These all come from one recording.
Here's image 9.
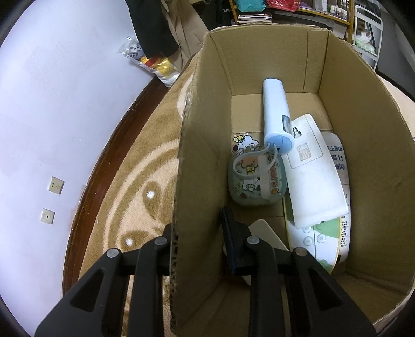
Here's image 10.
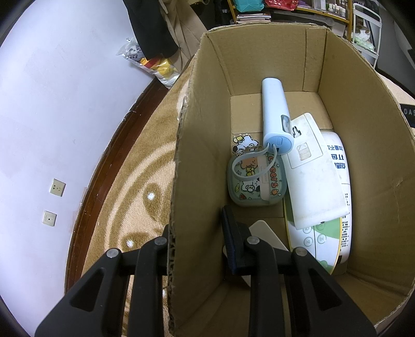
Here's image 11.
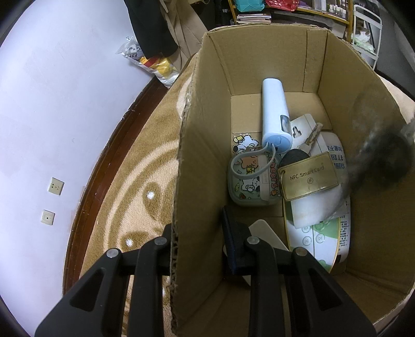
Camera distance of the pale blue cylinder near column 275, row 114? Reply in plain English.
About 13.2 cm from the camera.

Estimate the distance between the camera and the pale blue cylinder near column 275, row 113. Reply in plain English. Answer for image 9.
I'd say 13.3 cm.

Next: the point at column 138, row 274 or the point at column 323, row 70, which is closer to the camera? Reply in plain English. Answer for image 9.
The point at column 138, row 274 is in front.

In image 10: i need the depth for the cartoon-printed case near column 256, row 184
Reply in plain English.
13.4 cm.

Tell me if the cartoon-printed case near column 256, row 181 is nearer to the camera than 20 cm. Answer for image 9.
Yes.

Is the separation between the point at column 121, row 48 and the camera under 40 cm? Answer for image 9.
No.

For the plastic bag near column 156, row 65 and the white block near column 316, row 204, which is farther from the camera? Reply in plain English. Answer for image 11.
That would be the plastic bag.

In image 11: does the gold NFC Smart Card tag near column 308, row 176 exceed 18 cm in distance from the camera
No.

